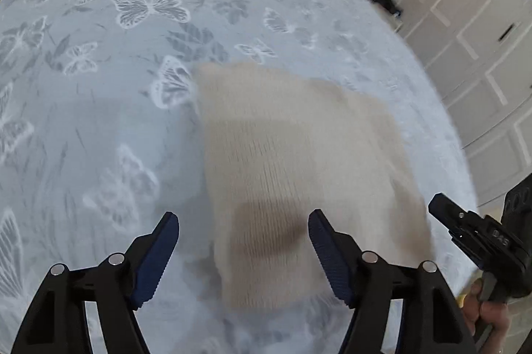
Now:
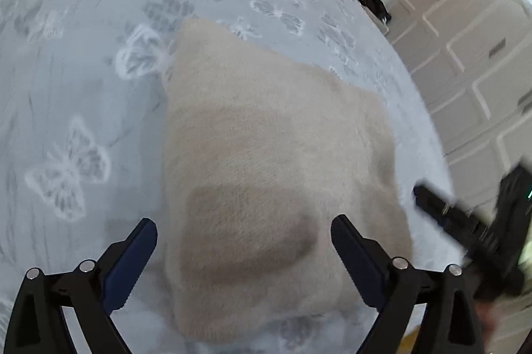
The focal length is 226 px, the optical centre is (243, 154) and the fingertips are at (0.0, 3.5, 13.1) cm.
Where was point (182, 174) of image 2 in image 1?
[220, 186]
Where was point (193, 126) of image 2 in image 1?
[224, 148]
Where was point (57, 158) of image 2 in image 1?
[110, 182]
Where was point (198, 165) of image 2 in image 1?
[231, 178]
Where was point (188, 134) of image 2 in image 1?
[220, 156]
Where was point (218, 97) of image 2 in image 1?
[240, 121]
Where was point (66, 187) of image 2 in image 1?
[122, 205]
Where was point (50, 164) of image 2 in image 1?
[105, 186]
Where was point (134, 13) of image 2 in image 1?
[159, 44]
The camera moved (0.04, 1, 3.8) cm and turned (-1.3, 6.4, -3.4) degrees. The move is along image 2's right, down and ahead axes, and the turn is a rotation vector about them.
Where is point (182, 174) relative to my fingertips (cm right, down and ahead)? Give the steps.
In image 1: (220, 186)
Lens distortion: too large to triangulate
Estimated depth ≈ 11.9 cm
Right of the camera = (x - centre x) × depth / focal length = (182 - 243) × 11.9 / 226 = -3.2 cm
Down from the camera = (y - centre y) × depth / focal length = (174 - 154) × 11.9 / 226 = 1.1 cm
Offset = (right, down, depth) - fingertips = (-3.2, 1.1, 11.9) - (0.0, 3.5, 13.1) = (-3.2, -2.4, -1.2) cm
Between the fingers? no
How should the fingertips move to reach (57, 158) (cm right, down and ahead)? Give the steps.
In image 1: (110, 182)
Lens distortion: too large to triangulate
Estimated depth ≈ 13.0 cm
Right of the camera ≈ -14.4 cm
Down from the camera ≈ 0.3 cm
Offset = (right, down, depth) - fingertips = (-14.4, 0.3, 13.0) - (0.0, 3.5, 13.1) = (-14.4, -3.2, -0.1) cm
Between the fingers? no
